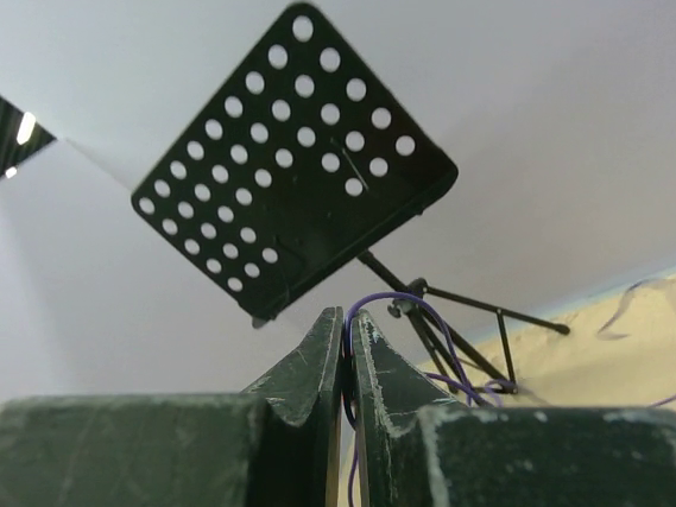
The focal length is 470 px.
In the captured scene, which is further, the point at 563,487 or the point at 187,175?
the point at 187,175

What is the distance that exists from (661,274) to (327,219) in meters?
0.57

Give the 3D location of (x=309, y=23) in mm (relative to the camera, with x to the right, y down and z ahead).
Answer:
(-31, -250, 510)

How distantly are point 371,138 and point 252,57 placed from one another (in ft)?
0.55

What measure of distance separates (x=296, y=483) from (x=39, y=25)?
1.10 metres

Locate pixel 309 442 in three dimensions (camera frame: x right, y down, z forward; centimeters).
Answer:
(-0.3, 1.7, 4.3)

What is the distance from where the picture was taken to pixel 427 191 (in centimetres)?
56.3

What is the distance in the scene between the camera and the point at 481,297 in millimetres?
951

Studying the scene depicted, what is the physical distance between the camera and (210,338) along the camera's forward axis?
1056 millimetres

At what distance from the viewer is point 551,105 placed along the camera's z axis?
676 mm

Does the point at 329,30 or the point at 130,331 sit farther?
the point at 130,331

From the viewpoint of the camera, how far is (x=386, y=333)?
1123 mm

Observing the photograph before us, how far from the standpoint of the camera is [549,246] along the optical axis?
823 mm

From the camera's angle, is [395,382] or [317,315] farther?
[317,315]

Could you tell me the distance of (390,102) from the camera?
53.0 cm

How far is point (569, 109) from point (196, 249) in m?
0.59

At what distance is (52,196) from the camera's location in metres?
0.97
